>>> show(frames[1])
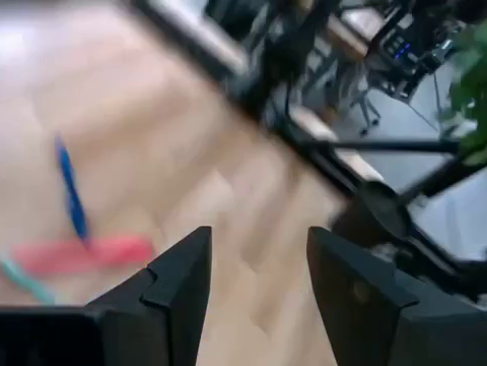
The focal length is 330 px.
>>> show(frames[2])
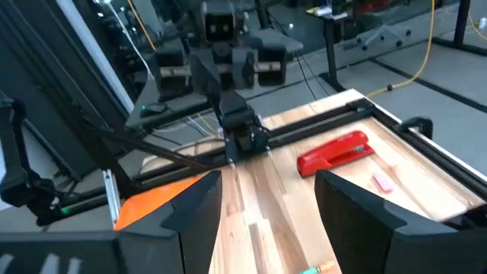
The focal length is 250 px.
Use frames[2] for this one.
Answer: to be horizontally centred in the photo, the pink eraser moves left.
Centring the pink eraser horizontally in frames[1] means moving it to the right.
